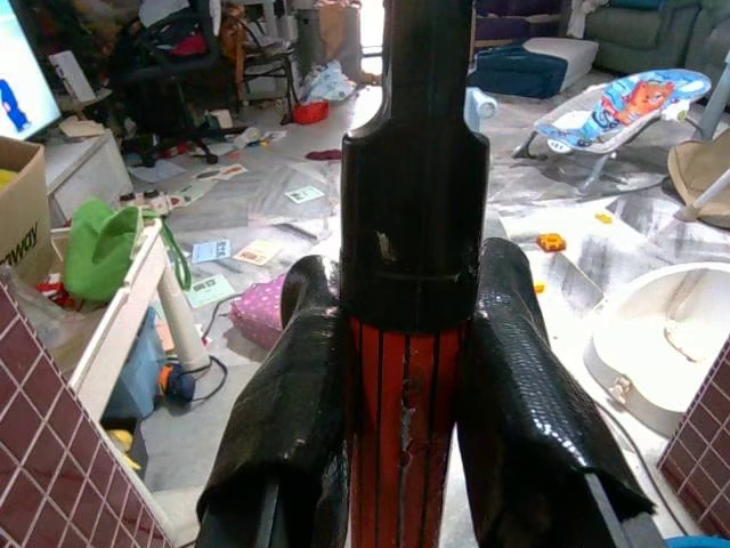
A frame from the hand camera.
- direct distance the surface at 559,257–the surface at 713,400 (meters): 0.734
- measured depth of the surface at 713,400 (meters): 0.712
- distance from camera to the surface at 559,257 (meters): 1.403
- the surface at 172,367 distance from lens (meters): 1.036
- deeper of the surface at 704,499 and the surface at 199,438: surface at 199,438
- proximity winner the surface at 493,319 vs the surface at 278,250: surface at 493,319
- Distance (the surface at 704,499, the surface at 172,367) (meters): 1.038
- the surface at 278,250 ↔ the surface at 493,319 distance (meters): 1.491
